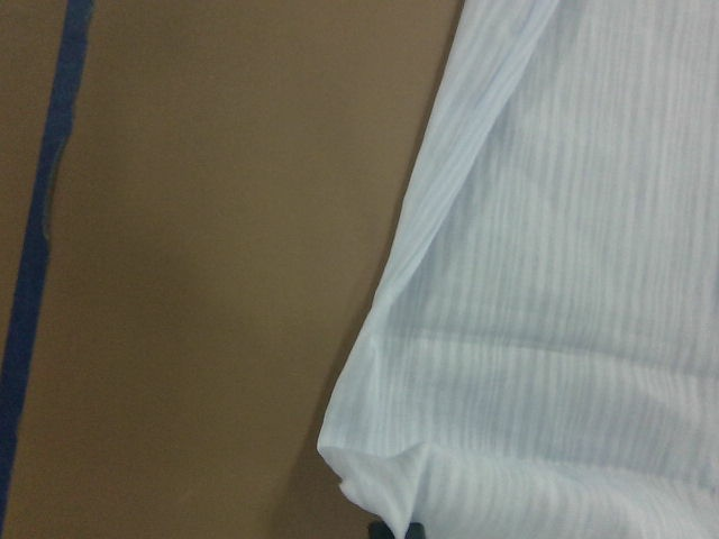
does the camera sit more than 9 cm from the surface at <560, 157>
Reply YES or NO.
YES
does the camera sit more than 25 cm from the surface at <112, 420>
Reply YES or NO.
NO
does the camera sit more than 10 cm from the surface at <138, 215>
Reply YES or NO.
YES
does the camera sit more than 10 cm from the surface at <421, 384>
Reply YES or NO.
YES
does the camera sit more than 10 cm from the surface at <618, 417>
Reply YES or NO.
YES
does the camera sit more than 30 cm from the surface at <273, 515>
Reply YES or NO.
NO
